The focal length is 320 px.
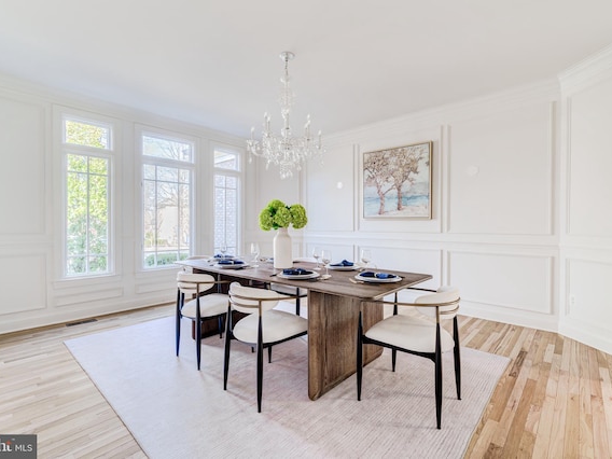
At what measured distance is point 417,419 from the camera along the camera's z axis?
6.68 feet

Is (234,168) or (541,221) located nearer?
(541,221)

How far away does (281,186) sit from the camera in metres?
6.16

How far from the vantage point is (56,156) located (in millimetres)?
3926

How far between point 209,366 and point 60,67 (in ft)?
11.1

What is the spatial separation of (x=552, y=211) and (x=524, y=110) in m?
1.24

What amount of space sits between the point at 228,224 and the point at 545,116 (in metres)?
4.80

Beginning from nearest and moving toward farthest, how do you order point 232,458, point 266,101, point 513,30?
point 232,458 < point 513,30 < point 266,101

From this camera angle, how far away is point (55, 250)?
3931mm

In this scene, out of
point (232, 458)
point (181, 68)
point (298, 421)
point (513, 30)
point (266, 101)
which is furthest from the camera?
point (266, 101)

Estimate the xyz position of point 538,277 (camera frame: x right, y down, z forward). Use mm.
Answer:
(2715, 559, 3720)

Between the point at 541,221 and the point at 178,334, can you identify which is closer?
the point at 178,334

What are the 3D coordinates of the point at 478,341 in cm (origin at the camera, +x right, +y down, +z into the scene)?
(184, 119, 339)

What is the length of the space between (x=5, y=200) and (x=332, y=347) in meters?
3.94

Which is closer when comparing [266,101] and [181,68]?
[181,68]

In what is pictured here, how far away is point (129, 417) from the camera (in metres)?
2.07

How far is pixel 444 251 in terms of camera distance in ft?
14.6

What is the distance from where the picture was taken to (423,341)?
6.68ft

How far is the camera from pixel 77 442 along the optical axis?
6.06ft

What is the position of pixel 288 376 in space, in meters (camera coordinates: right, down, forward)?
(-0.14, 1.20, 2.60)

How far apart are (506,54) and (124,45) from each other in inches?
139

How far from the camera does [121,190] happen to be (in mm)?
4440

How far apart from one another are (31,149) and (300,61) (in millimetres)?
3280
